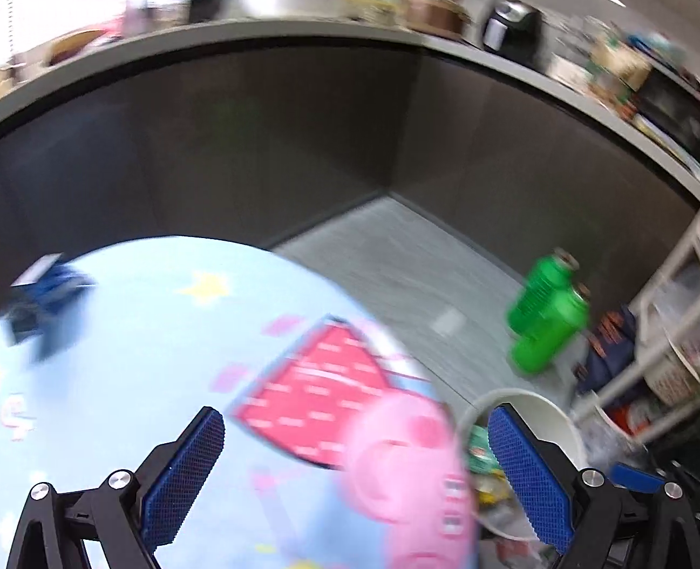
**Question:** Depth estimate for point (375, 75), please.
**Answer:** Approximately 99.5 cm.

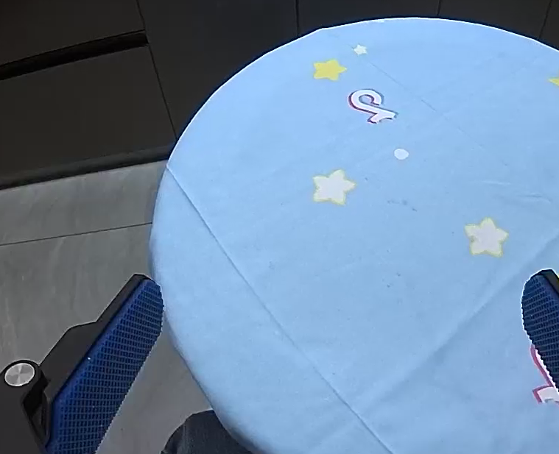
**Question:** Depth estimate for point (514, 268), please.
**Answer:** Approximately 32.2 cm.

